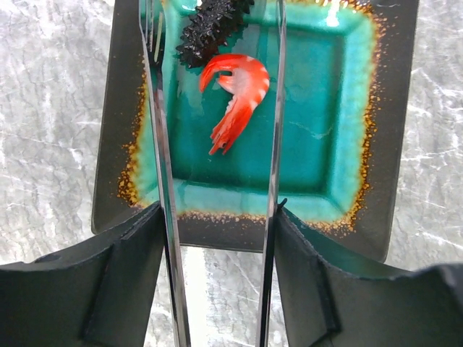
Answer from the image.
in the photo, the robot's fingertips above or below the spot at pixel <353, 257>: above
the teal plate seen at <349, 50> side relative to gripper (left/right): right
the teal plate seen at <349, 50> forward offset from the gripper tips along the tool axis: 12.1 cm
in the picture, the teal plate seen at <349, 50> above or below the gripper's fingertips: above
